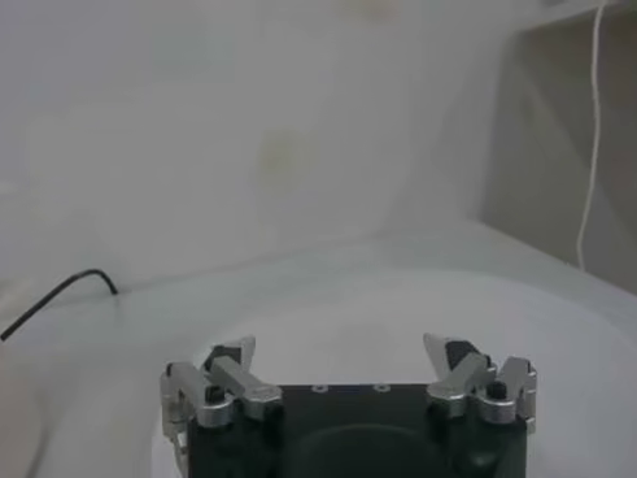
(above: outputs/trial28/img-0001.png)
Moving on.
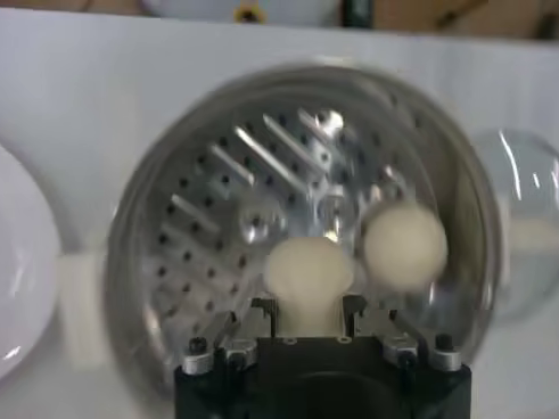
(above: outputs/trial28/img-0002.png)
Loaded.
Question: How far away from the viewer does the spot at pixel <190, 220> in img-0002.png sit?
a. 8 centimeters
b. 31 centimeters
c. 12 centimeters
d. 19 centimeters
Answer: b

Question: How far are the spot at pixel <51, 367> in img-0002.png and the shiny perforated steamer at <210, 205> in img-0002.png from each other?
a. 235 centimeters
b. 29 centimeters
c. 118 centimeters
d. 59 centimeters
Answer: b

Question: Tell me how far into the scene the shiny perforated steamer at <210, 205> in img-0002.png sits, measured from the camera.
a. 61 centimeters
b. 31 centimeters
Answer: b

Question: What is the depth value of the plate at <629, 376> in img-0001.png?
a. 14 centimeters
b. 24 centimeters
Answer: b

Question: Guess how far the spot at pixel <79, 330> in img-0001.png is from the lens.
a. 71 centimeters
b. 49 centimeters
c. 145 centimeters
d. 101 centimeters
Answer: b

